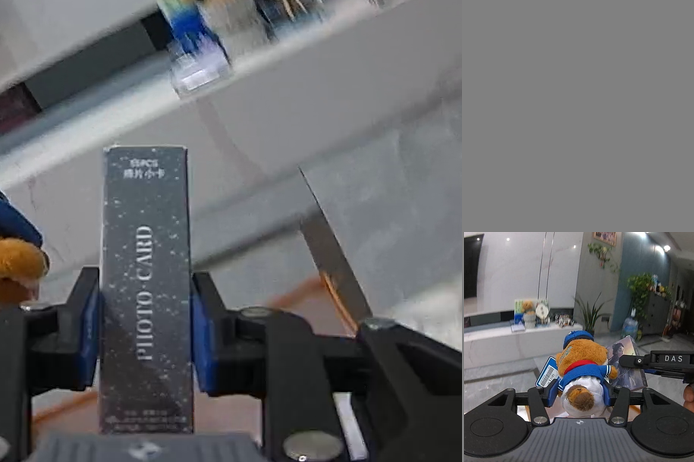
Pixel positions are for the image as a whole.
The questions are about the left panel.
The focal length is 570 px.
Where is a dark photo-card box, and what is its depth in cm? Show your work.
Position in the image: (147, 292)
Edge pixels: (100, 290), (190, 290)
Span in pixels = 190 - 100 = 90 px
Actual span: about 2.0 cm
Depth = focal length * actual span / span in pixels = 570 * 2.0 / 90 = 12.7 cm
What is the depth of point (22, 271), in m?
0.18
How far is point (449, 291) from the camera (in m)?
0.40
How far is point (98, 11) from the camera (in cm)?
155.6
